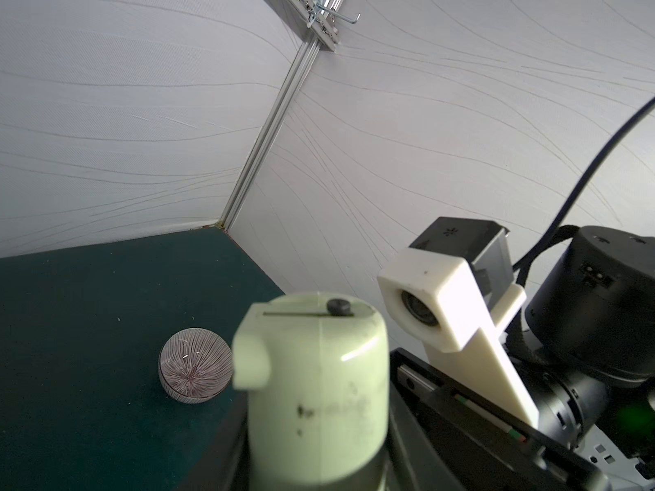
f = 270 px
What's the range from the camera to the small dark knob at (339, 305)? 74 millimetres
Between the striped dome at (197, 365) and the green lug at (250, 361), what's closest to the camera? The green lug
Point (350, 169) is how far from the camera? 705 millimetres
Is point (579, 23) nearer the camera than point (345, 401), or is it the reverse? Point (345, 401)
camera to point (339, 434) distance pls 65 millimetres
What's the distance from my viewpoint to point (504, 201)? 586 millimetres
